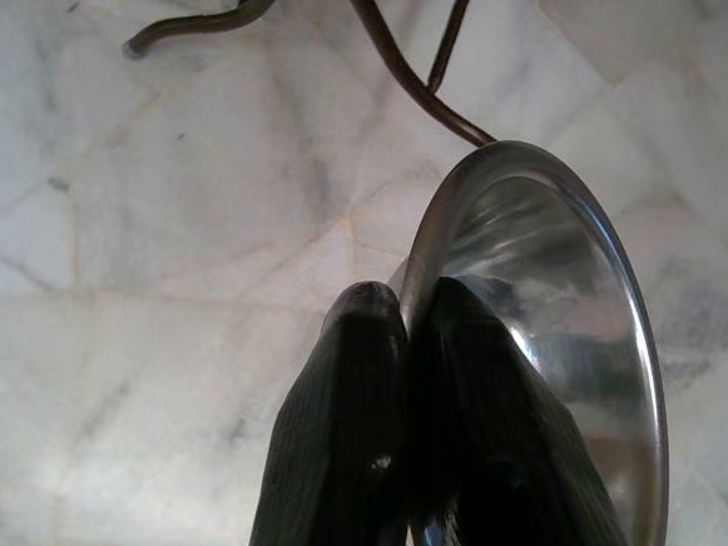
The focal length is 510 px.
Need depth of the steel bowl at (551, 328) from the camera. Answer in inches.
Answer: 6.8 inches
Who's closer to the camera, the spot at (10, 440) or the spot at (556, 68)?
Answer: the spot at (10, 440)
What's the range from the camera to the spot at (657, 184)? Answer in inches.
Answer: 31.6 inches
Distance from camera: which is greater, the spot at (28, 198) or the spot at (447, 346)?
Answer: the spot at (28, 198)
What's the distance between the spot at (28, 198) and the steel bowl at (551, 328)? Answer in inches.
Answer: 31.8 inches
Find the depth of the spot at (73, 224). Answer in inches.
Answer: 28.9 inches
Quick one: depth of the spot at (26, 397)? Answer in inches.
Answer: 27.0 inches
